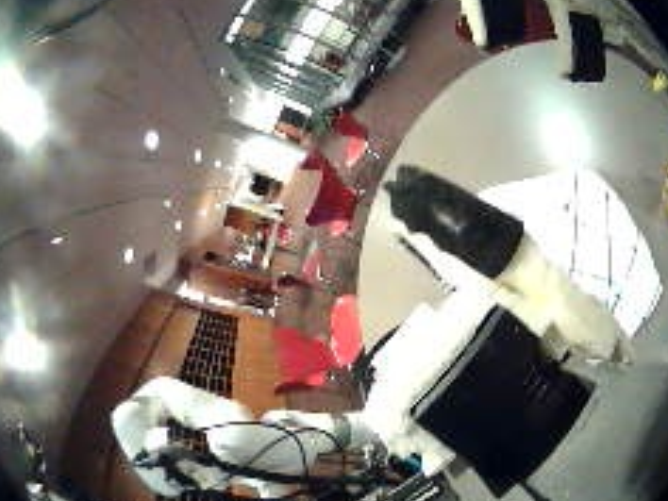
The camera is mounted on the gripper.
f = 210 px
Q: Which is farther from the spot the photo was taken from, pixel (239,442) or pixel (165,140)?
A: Pixel (165,140)
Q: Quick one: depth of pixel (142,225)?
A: Approximately 2.91m
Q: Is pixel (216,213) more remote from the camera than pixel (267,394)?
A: Yes
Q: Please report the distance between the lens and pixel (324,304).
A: Approximately 2.64m
